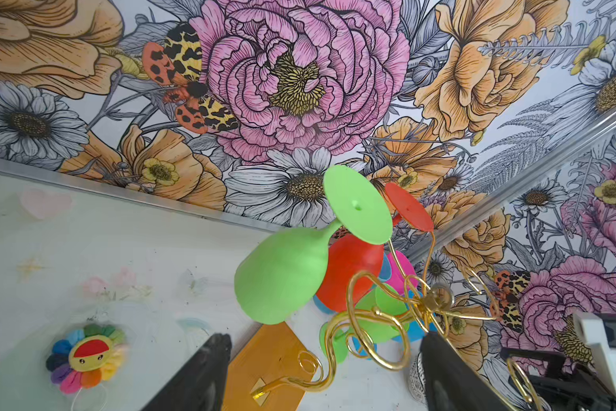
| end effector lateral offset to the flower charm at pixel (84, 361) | left: 27.0 centimeters |
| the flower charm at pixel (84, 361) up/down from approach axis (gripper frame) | down: 20.3 centimeters |
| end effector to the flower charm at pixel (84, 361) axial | 13.4 centimeters |
